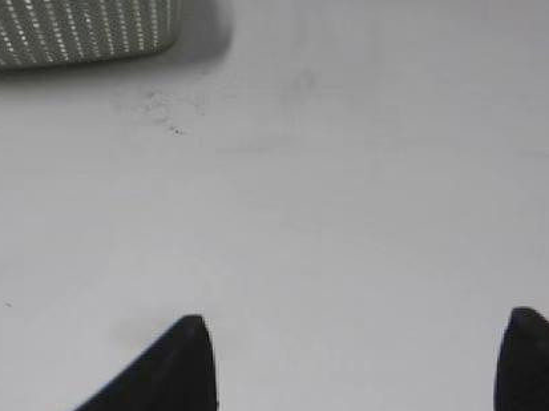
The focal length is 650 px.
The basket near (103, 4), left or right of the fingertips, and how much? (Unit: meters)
Left: 0.163 meters.
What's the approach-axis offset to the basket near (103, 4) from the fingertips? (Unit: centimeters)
36.1 centimeters.
